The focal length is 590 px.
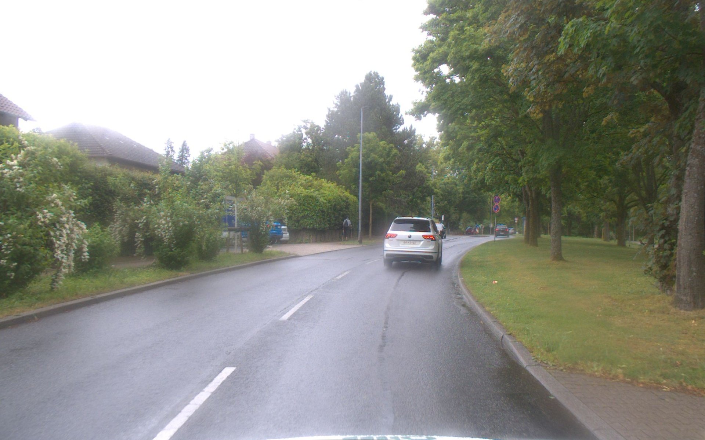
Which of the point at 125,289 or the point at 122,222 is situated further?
the point at 122,222

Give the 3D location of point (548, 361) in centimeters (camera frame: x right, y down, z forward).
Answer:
(209, 153, 652)

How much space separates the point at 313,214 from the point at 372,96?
1755 cm

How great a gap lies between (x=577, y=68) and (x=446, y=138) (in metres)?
15.7

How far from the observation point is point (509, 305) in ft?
33.6

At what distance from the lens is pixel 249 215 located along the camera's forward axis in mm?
22675

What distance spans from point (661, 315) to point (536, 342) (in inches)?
112

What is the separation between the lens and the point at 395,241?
61.1ft

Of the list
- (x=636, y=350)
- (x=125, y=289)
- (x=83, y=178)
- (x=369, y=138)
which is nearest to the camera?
(x=636, y=350)

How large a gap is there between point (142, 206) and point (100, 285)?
15.9ft

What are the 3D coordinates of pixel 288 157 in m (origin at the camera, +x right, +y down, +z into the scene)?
(-6.28, -5.06, 53.03)

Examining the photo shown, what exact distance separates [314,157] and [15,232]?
4376 centimetres

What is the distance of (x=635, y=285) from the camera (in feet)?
41.6

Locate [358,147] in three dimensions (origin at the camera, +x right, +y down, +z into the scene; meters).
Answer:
(0.03, -4.62, 41.91)

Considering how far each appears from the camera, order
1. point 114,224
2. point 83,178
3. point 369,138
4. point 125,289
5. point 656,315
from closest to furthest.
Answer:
1. point 656,315
2. point 125,289
3. point 114,224
4. point 83,178
5. point 369,138

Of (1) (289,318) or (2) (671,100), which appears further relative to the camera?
(2) (671,100)

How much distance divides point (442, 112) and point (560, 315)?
9728mm

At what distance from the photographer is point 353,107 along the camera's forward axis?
165 ft

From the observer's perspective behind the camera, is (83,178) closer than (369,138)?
Yes

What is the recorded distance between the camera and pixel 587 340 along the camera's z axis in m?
7.19

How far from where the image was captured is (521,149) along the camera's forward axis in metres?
25.1

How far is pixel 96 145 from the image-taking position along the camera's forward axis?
138 feet

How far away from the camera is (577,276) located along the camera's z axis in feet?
50.4
